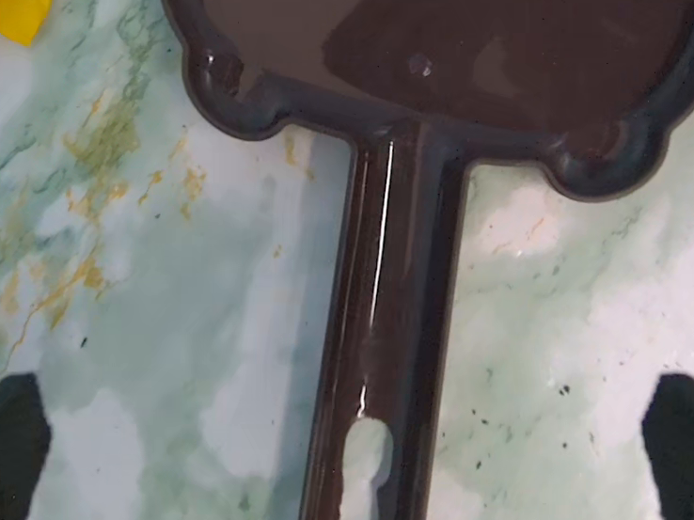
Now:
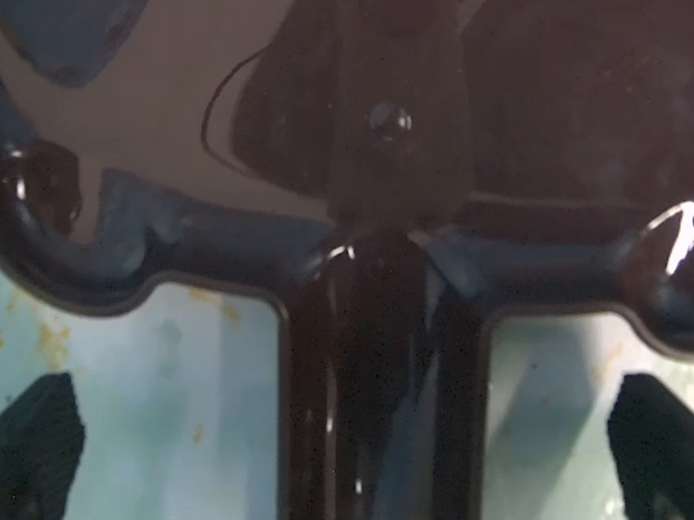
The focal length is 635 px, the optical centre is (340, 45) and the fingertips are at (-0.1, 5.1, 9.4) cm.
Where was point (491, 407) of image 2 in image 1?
[464, 236]
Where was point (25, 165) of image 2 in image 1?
[212, 63]
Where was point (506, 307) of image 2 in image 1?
[478, 159]
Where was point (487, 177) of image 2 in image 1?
[473, 96]
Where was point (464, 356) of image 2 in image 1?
[451, 192]
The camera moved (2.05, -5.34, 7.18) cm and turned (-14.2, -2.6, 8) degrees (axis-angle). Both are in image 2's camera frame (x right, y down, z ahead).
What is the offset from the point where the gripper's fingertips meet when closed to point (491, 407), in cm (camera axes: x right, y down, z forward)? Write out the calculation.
In image 1: (464, 236)
Lens distortion: small
With the camera's turn undone = (464, 236) rotated by (14.2, 2.6, -8) degrees = (503, 54)
Parallax in y = 54 - 407 = -353 px
Pixels from centre = 54 - 45 = 9 px
Depth = (focal length · move down - pixels from centre · move ahead) / parallax = (635 · (-5.34) - 9 · 7.18) / (-353) = (-3390.9 - 64.62) / (-353) = -3455.52 / (-353) = 9.8 cm
Right of the camera ≈ 2.3 cm
Down from the camera ≈ 5.2 cm
From the fingertips = (right, down, depth) - fingertips = (2.3, 5.2, 9.8) - (-0.1, 5.1, 9.4) = (2.4, 0.1, 0.4) cm
Between the fingers? maybe
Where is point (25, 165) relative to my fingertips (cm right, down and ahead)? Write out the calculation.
In image 1: (212, 63)
Lens distortion: small
With the camera's turn undone = (212, 63) rotated by (14.2, 2.6, -8) degrees = (232, -80)
Parallax in y = -80 - 165 = -245 px
Pixels from centre = -80 - 45 = -125 px
Depth = (focal length · move down - pixels from centre · move ahead) / parallax = (635 · (-5.34) - (-125) · 7.18) / (-245) = (-3390.9 - (-897.5)) / (-245) = -2493.4 / (-245) = 10.2 cm
Right of the camera = (x - centre x) · depth / focal length = (25 - 340) · 10.2 / 635 = -5.1 cm
Down from the camera = (y - centre y) · depth / focal length = (165 - 45) · 10.2 / 635 = 1.9 cm
From the fingertips = (right, down, depth) - fingertips = (-5.1, 1.9, 10.2) - (-0.1, 5.1, 9.4) = (-5.0, -3.2, 0.8) cm
Between the fingers? no
